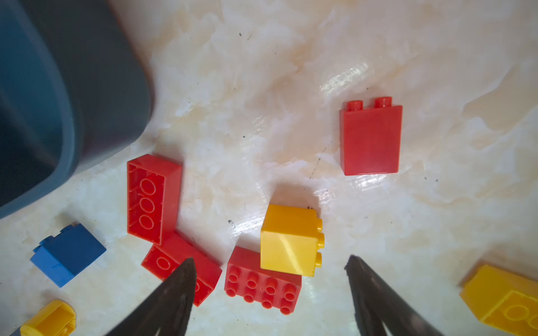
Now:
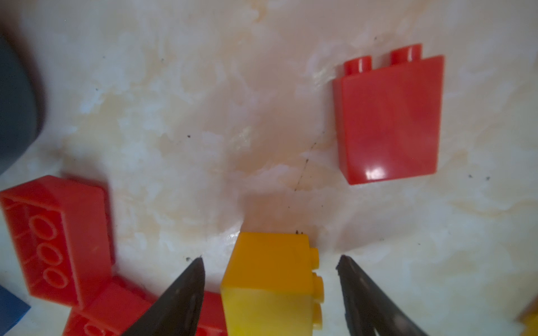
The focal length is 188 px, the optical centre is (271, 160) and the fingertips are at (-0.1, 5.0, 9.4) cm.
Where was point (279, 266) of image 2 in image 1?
[297, 223]
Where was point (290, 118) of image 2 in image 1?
[311, 131]
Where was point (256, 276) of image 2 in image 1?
[283, 227]
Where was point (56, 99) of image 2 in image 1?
[161, 106]
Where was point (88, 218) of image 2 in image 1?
[173, 184]
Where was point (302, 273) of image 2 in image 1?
[312, 228]
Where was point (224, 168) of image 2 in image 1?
[264, 159]
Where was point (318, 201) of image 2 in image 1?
[324, 186]
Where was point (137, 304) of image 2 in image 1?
[191, 249]
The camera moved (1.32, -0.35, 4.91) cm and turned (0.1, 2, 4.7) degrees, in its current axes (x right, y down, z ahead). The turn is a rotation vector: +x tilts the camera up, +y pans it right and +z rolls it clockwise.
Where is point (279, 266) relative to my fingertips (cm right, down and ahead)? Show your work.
Match in image 1: (297, 223)
Lens distortion: small
Without the rotation = (297, 223) rotated by (-0.1, -2, -4.7) degrees = (295, 221)
Disparity in y = 221 − 266 = -45 px
Pixels from centre = 221 − 160 = 61 px
Depth = (focal length × move down − pixels from centre × move ahead) ÷ disparity = (188 × (-0.35) − 61 × 4.91) ÷ (-45) = (-65.8 − 299.51) ÷ (-45) = -365.31 ÷ (-45) = 8.1 cm
Right of the camera ≈ 0.3 cm
Down from the camera ≈ 4.3 cm
From the fingertips = (right, down, depth) − fingertips = (0.3, 4.3, 8.1) − (-0.1, 5.0, 9.4) = (0.4, -0.7, -1.3) cm
Between the fingers? maybe
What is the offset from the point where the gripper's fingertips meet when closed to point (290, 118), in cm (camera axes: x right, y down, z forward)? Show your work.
Match in image 1: (311, 131)
Lens distortion: small
Without the rotation = (311, 131) rotated by (-0.1, -2, -4.7) degrees = (302, 129)
Disparity in x = 302 − 290 = 12 px
Pixels from centre = 302 − 271 = 31 px
Depth = (focal length × move right − pixels from centre × move ahead) ÷ disparity = (188 × 1.32 − 31 × 4.91) ÷ 12 = (248.16 − 152.21) ÷ 12 = 95.95 ÷ 12 = 8.0 cm
Right of the camera = (x − centre x) × depth ÷ focal length = (290 − 271) × 8.0 ÷ 188 = 0.8 cm
Down from the camera = (y − centre y) × depth ÷ focal length = (118 − 160) × 8.0 ÷ 188 = -1.8 cm
From the fingertips = (right, down, depth) − fingertips = (0.8, -1.8, 8.0) − (-0.1, 5.0, 9.4) = (0.9, -6.8, -1.4) cm
Between the fingers? no
